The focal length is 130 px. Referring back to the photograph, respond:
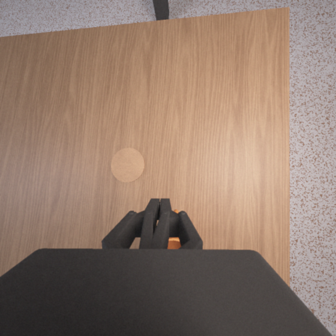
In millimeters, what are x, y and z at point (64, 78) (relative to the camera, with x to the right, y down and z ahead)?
(-327, -282, 418)

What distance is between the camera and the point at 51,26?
133.5 centimetres

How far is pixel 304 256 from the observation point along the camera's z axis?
2.761 ft

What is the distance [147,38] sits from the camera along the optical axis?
389 mm

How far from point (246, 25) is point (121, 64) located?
13.99 inches

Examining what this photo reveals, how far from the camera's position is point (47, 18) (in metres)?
1.354

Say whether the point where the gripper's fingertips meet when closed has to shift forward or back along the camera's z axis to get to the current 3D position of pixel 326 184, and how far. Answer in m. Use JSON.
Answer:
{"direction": "forward", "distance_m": 0.707}

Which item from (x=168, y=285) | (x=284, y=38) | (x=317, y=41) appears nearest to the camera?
(x=168, y=285)

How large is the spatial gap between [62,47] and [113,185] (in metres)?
0.488

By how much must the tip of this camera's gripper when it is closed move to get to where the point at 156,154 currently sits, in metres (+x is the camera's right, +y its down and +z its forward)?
(-0.022, -0.080, 0.194)

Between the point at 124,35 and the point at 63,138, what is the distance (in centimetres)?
36.4

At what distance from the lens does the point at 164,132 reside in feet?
1.159

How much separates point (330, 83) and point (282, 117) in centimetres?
114.7

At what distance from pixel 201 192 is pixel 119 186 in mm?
216

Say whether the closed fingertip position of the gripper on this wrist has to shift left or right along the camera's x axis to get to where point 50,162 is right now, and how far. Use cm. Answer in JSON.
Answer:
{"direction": "left", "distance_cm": 34.3}

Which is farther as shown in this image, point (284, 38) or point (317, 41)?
point (317, 41)

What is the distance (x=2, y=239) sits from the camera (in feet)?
1.286

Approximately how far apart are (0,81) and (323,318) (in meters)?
1.966

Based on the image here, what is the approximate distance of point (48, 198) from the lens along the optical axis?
384mm

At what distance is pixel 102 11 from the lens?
1.263 m

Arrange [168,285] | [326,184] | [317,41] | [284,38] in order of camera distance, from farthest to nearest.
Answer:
[317,41] → [326,184] → [284,38] → [168,285]

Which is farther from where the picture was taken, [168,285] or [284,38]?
[284,38]

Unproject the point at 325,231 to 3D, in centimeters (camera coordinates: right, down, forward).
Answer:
(99.9, 40.5, 83.9)

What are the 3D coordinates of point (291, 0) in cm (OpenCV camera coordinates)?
(95.0, -128.2, 101.4)

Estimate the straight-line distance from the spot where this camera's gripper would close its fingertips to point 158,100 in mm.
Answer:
312

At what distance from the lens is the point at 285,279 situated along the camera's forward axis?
283 millimetres

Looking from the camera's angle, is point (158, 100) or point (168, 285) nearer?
point (168, 285)
